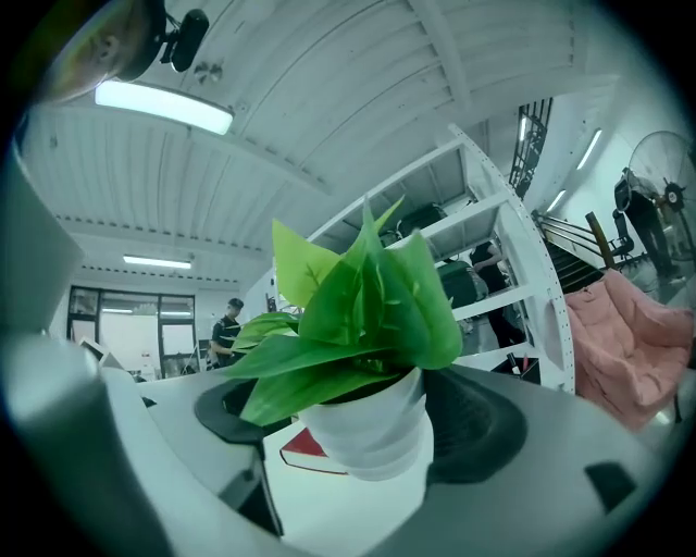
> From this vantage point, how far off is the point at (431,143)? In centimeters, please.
about 162.0 centimeters
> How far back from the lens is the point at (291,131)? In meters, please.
about 1.281 meters
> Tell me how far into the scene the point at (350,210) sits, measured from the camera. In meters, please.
about 1.147 meters
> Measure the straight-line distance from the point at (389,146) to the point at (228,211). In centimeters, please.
about 237.0 centimeters
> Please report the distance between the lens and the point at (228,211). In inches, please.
about 78.2 inches
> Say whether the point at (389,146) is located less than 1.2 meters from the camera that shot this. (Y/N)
N
